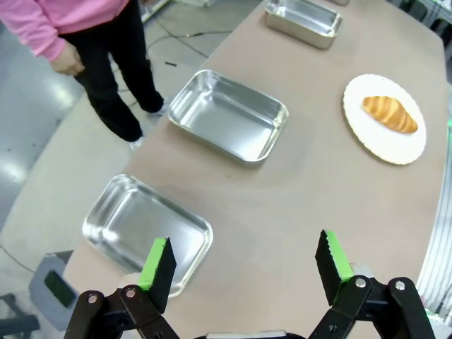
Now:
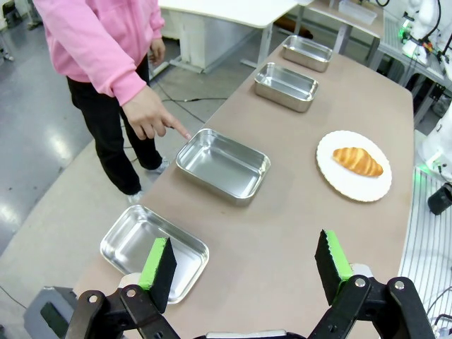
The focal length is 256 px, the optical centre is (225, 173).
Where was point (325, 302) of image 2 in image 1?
hidden
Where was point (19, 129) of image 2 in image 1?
[13, 87]
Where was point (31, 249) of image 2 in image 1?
[34, 210]
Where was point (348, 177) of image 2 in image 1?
[379, 132]
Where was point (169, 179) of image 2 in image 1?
[162, 135]
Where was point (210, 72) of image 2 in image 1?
[214, 5]
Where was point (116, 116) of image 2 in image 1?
[106, 62]
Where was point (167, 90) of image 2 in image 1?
[168, 26]
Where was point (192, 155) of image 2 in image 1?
[189, 103]
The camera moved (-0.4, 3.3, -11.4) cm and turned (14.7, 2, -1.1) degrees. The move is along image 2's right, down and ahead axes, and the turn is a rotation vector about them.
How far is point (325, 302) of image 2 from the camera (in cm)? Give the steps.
Match in image 1: hidden, so can't triangulate
Depth ≈ 43.3 cm
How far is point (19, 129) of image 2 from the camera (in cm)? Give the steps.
Match in image 1: (13, 87)
Lens distortion: too large to triangulate
Depth ≈ 179.2 cm
